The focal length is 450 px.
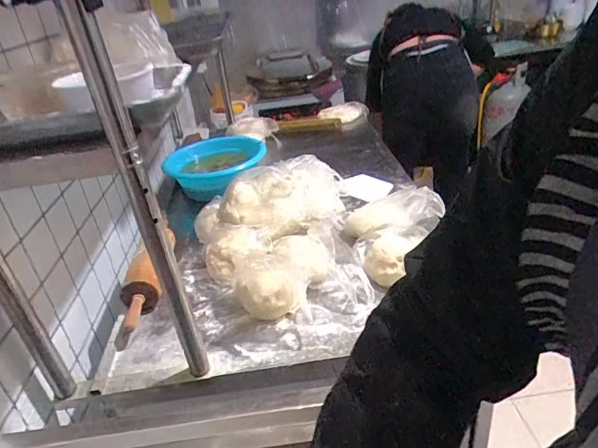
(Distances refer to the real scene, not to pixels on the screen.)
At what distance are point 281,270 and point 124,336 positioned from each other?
0.368 m

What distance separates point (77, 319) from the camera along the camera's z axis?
41.15 inches

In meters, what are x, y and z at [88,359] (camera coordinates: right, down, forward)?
(-0.508, 0.327, 1.082)

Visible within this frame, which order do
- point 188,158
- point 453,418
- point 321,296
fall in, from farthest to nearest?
point 188,158 > point 321,296 > point 453,418

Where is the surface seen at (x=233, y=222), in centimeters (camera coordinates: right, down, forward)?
(-17.9, -0.5, 122.2)

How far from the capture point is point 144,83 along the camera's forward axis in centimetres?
75.7

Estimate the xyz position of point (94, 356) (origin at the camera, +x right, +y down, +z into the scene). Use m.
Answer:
(-0.500, 0.324, 1.097)

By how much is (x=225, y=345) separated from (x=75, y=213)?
502 mm

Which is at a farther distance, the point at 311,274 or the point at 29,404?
the point at 311,274

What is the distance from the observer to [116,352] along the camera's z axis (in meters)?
0.921

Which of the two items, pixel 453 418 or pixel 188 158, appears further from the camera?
pixel 188 158

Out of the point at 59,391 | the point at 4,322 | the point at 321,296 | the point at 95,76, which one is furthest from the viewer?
the point at 321,296

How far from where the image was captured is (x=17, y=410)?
76.4 cm

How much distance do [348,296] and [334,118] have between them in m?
1.375

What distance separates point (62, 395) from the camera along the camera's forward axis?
84.7 cm

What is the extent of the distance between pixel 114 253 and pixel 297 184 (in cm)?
56.0

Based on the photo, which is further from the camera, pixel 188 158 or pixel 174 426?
pixel 188 158

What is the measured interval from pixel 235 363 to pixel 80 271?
48.5 cm

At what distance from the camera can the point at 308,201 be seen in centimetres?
129.2

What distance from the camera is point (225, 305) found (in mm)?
1029

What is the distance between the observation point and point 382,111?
234.8 centimetres

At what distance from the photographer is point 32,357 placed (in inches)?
31.73

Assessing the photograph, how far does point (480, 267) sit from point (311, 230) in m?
0.803
